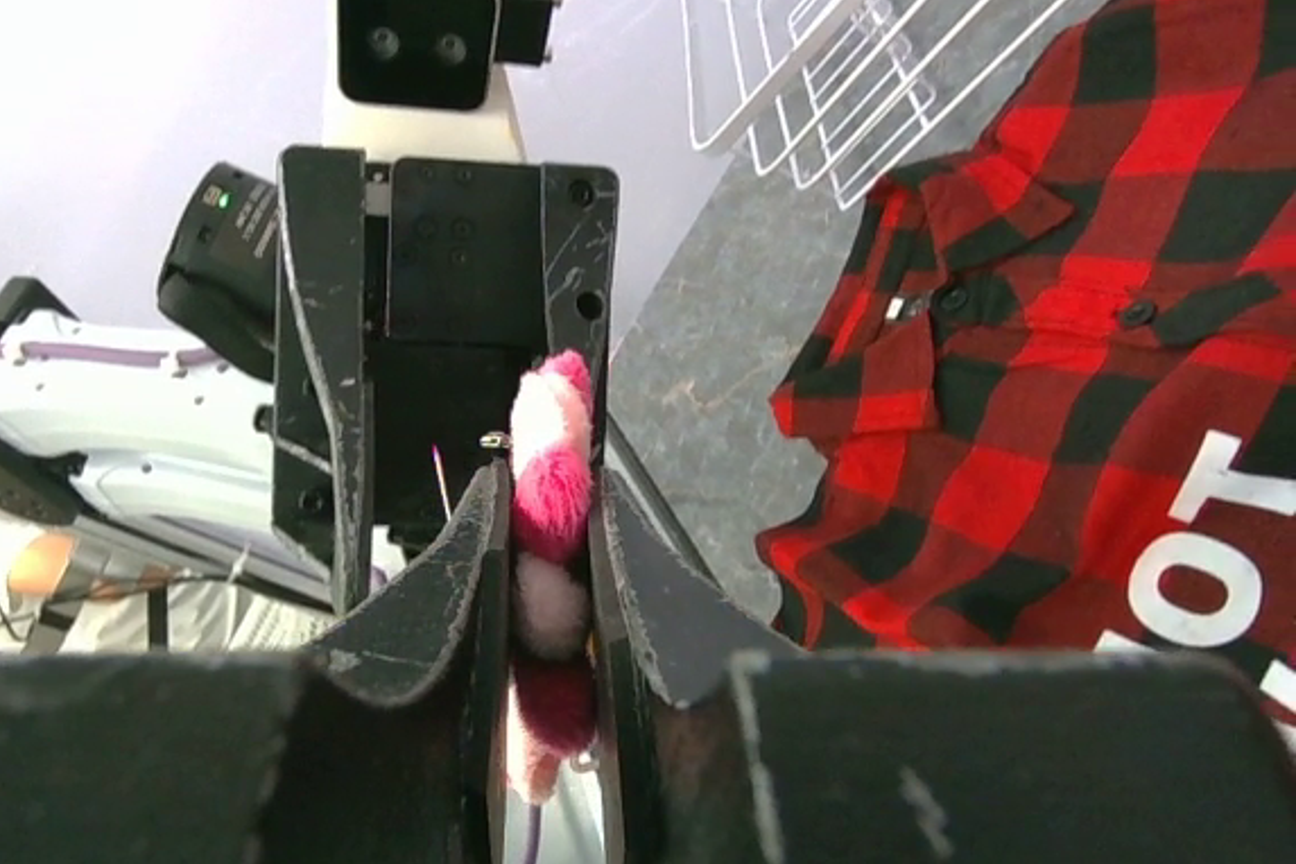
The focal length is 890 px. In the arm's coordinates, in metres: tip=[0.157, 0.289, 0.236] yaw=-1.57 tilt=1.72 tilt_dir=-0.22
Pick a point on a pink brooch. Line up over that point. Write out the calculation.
Pink brooch: at (555, 476)
Going straight down, the gripper lands at: (1284, 855)
Error right in the image ≈ 0.014 m, after correcting for the viewing angle (in raw pixels, the point is left of the landing spot)
Error up in the image ≈ -0.018 m, after correcting for the viewing angle (in raw pixels, the point is above the landing spot)
Image right, in the arm's axes = (cos(yaw), sin(yaw)) = (cos(-1.57), sin(-1.57)) = (0.001, -1.000)
Image up, in the arm's axes = (-sin(yaw), cos(yaw)) = (1.000, 0.001)
Move = error right × image right + error up × image up = 0.014 × (0.001, -1.000) + (-0.018) × (1.000, 0.001) = (-0.018, -0.014) m
Target = tip + move = (0.157, 0.289) + (-0.018, -0.014) = (0.139, 0.275) m
Length of the move = √((-0.018)² + (-0.014)²) = 0.023 m
Lined up before the move (within 0.02 m)? 0.023 ≥ 0.02, so no
